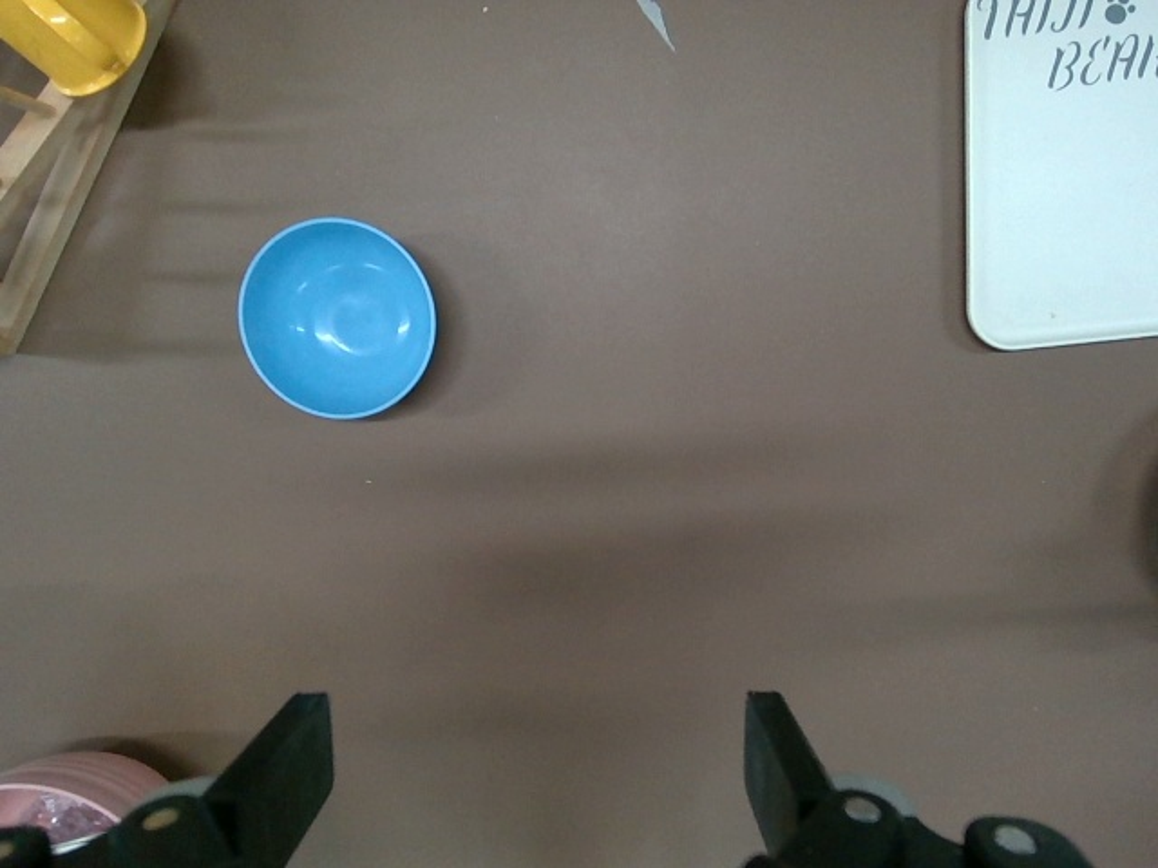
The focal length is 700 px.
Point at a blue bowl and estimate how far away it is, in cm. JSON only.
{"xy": [335, 306], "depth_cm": 51.1}
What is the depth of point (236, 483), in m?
0.55
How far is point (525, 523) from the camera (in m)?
0.55
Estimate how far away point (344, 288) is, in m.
0.51
